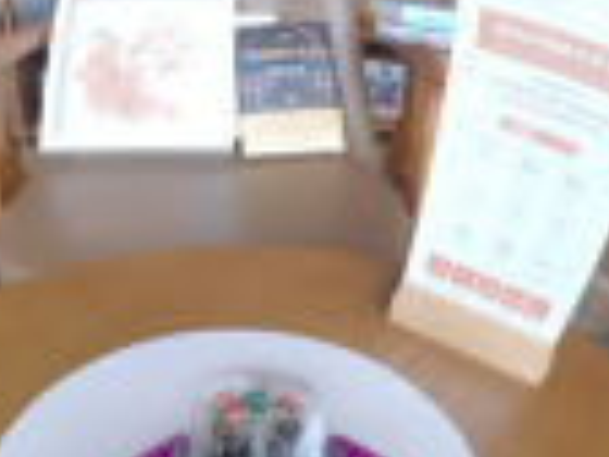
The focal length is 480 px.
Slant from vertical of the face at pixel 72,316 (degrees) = 90
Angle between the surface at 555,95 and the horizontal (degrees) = 89
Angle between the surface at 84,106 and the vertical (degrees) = 34
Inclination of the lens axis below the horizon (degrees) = 33
